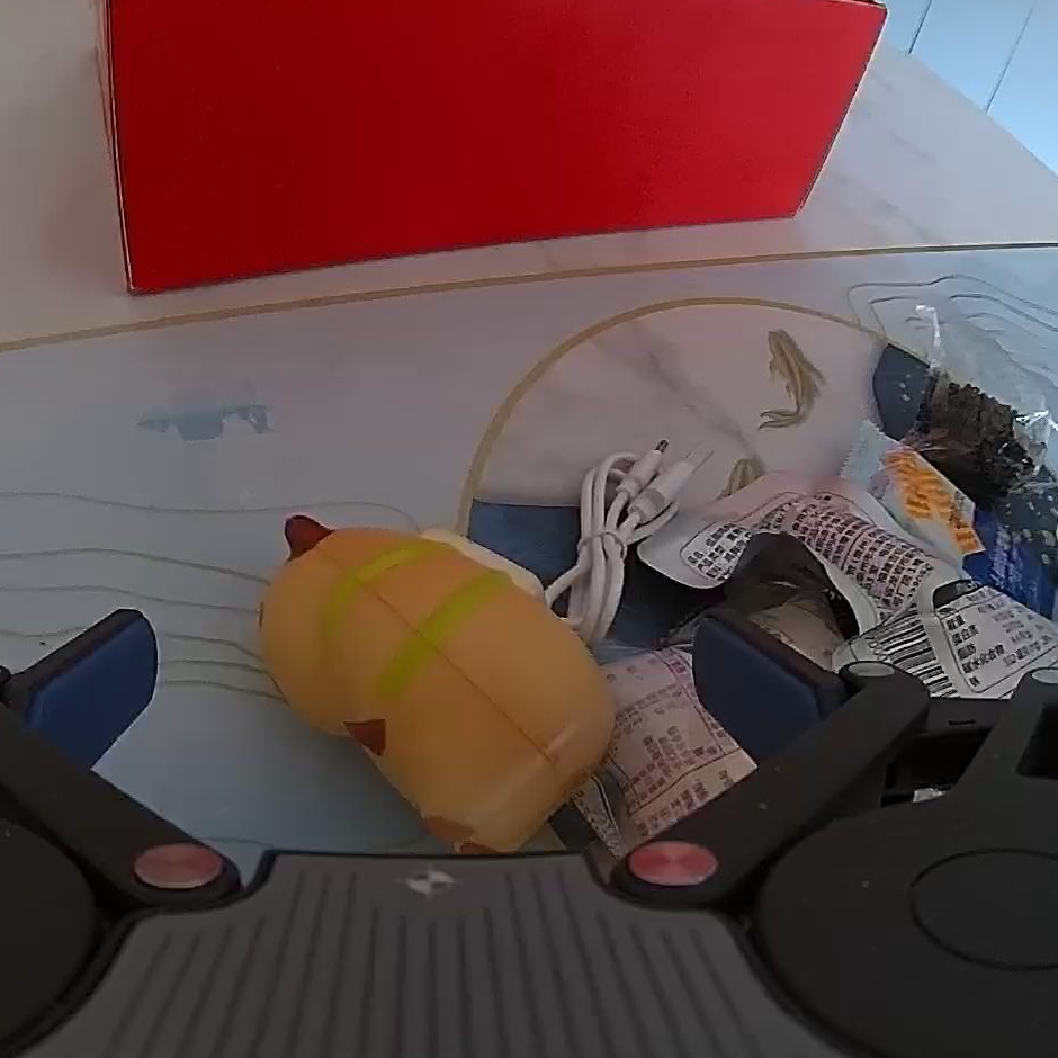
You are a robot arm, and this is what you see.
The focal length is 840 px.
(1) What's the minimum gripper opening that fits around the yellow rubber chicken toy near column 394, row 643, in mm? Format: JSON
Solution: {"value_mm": 41}
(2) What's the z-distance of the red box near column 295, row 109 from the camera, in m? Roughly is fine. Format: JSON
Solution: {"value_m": 0.22}
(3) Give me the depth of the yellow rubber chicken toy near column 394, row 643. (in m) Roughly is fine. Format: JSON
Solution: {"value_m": 0.14}
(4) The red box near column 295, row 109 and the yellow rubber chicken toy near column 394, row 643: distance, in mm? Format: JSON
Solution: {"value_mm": 151}
